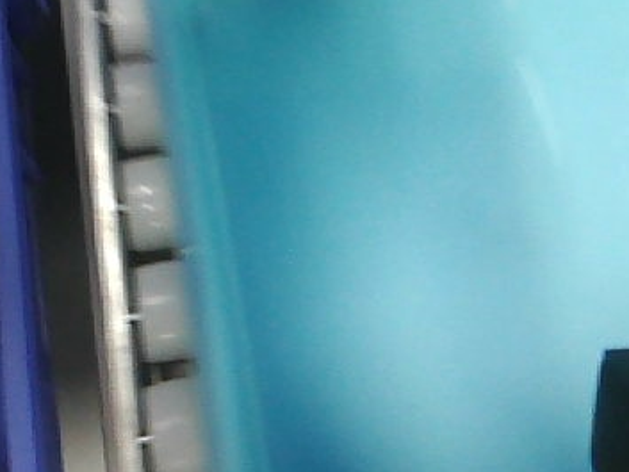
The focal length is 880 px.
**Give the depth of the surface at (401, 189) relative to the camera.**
About 285 millimetres

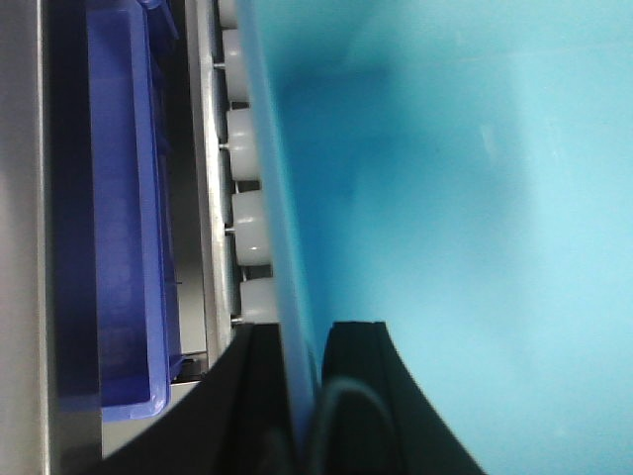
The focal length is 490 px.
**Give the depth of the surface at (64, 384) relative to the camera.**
About 214 millimetres

